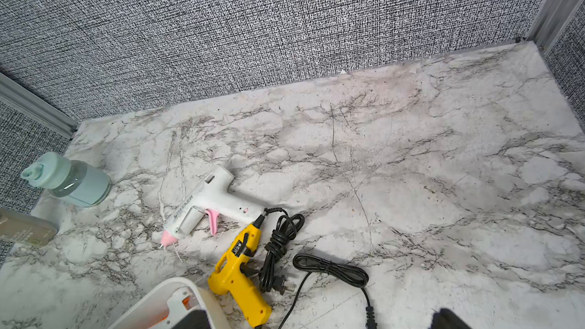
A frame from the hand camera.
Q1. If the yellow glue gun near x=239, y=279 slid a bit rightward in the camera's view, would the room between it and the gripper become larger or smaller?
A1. Smaller

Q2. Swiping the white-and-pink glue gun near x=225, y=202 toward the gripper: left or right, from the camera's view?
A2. Right

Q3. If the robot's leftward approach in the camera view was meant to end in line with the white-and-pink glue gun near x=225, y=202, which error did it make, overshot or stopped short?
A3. Stopped short

